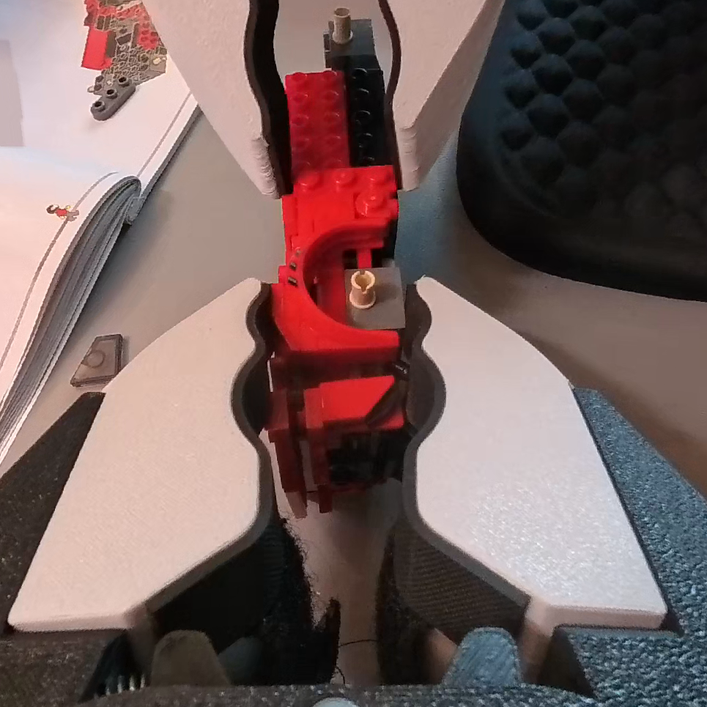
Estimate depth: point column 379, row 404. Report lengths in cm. 11.5 cm
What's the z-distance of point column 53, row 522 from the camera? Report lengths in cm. 7.3 cm
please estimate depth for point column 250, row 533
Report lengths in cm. 7.2 cm
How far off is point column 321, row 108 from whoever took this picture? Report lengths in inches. 6.0 in
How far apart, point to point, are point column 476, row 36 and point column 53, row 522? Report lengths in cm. 11.1 cm
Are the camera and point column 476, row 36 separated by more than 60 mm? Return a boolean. True
